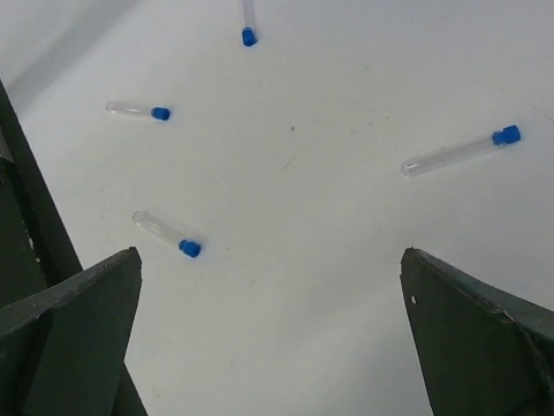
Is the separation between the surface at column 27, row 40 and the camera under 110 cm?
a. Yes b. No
a

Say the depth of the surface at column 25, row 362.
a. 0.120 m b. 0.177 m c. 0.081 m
c

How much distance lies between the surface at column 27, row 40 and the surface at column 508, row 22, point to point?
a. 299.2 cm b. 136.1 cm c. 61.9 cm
c

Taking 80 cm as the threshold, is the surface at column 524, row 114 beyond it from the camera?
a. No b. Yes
a

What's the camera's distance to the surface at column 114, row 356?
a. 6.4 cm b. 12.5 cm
b

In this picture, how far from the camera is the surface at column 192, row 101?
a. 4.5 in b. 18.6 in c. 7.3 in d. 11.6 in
b

